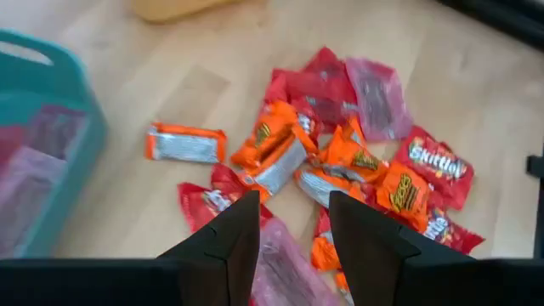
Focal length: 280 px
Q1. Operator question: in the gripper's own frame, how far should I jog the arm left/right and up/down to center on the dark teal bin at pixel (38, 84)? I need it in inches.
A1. Left by 9.0 in, up by 1.2 in

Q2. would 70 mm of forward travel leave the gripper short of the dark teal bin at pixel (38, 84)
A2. Yes

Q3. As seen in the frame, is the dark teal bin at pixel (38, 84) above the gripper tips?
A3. Yes

